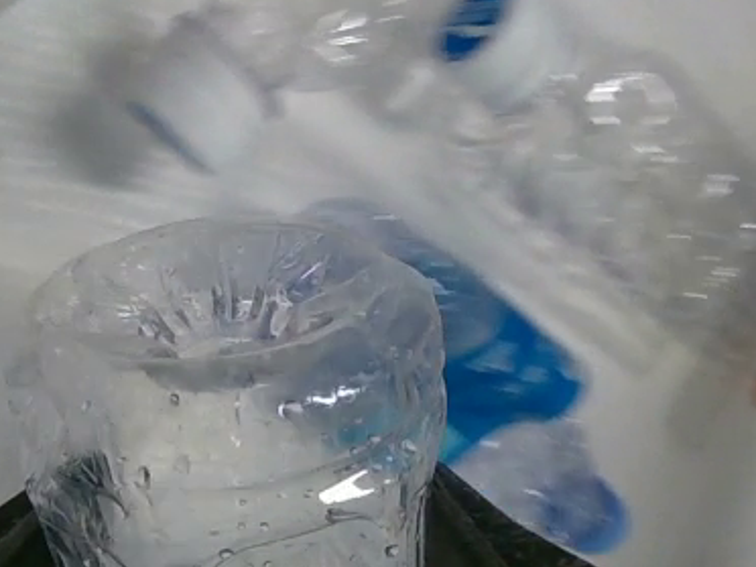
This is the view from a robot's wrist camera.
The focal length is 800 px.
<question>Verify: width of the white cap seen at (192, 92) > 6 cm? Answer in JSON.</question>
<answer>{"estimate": false}</answer>
